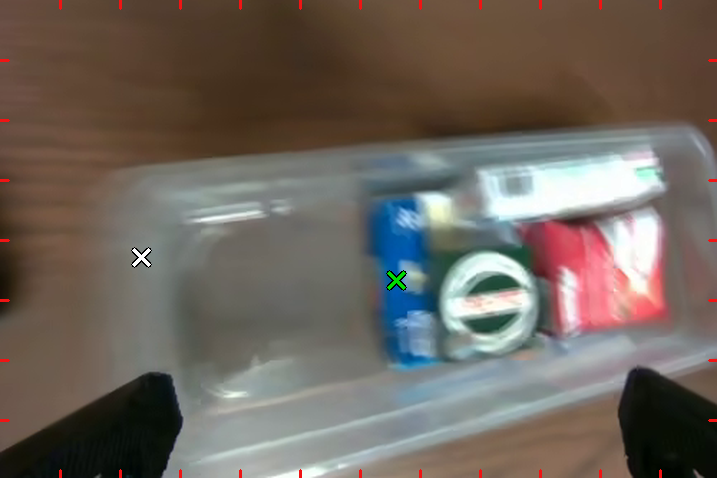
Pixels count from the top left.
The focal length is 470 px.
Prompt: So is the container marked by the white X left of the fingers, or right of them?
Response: left

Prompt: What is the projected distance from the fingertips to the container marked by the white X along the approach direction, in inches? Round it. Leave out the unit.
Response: 6

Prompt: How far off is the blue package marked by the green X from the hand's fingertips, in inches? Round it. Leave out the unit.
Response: 7

